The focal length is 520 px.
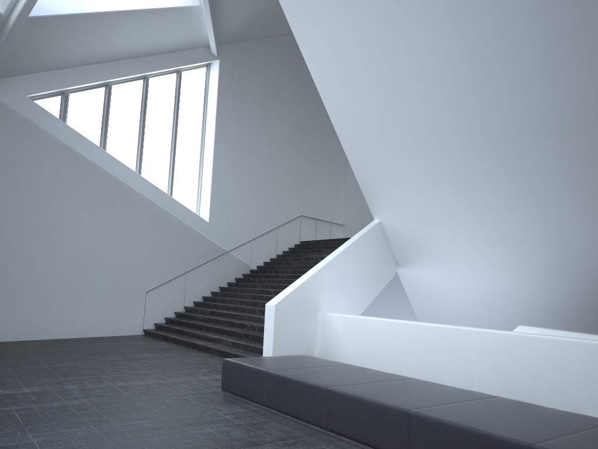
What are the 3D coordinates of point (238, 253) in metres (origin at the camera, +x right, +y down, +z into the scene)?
(-2.21, 1.06, 18.92)

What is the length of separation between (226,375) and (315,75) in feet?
24.8

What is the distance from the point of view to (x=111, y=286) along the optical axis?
582 inches

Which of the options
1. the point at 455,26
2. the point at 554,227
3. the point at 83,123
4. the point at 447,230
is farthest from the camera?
the point at 83,123

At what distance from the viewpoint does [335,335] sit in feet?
36.8

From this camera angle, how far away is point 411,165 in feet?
39.7

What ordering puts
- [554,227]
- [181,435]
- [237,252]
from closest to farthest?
[181,435] → [554,227] → [237,252]

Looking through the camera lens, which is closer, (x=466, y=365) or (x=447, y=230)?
(x=466, y=365)

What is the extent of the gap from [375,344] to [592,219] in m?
4.60

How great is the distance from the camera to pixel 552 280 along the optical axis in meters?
11.6

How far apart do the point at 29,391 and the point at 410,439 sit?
17.8 feet

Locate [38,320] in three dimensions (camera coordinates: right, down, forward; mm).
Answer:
(-6603, 2433, 13114)

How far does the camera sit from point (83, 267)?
14122mm

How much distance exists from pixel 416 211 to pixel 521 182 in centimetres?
380

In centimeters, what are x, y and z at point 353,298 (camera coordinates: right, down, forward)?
(142, 194, 1358)

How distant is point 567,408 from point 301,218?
15.6 metres

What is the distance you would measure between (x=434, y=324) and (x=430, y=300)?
27.1ft

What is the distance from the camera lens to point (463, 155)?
10542mm

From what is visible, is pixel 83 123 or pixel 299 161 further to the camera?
pixel 299 161

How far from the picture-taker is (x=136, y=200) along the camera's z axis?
51.1ft

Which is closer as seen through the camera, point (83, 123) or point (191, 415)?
point (191, 415)

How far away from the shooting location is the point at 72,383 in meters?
7.91

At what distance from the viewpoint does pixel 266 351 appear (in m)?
10.2
